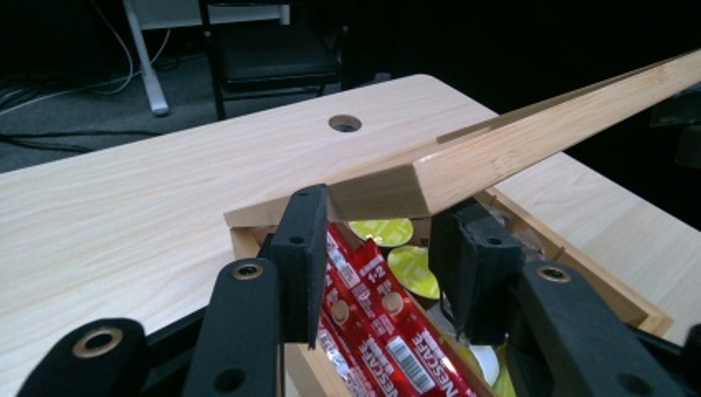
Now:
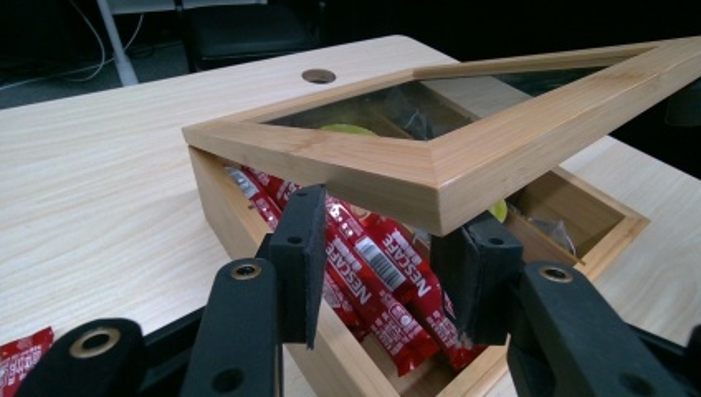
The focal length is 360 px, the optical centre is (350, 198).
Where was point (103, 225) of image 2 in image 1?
[147, 291]
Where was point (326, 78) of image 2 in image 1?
[352, 123]
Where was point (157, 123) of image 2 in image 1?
[193, 177]
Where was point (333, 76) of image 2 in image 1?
[358, 123]
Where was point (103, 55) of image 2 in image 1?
[131, 68]
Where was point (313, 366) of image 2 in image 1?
out of view
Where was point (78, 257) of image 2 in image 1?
hidden
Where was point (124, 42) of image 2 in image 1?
[151, 55]
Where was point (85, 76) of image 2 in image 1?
[113, 89]
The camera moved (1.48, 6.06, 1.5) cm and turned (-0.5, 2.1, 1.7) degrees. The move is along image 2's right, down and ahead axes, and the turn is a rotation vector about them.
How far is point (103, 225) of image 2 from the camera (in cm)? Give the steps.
Same point in image 1: (147, 291)
Lens distortion: small
Without the rotation = (147, 291) rotated by (0.5, -2.1, -1.7) degrees = (133, 296)
Parallax in y = 296 - 225 = 71 px
Pixels from centre = 296 - 198 = 98 px
Depth = (focal length × move down - pixels from centre × move ahead) / parallax = (360 × 6.06 - 98 × 1.5) / 71 = (2181.6 - 147) / 71 = 2034.6 / 71 = 28.7 cm
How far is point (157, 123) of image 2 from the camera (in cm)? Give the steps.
Same point in image 1: (193, 177)
Lens distortion: small
Without the rotation = (193, 177) rotated by (0.5, -2.1, -1.7) degrees = (176, 178)
Parallax in y = 178 - 123 = 55 px
Pixels from centre = 178 - 198 = -20 px
Depth = (focal length × move down - pixels from centre × move ahead) / parallax = (360 × 6.06 - (-20) × 1.5) / 55 = (2181.6 - (-30)) / 55 = 2211.6 / 55 = 40.2 cm
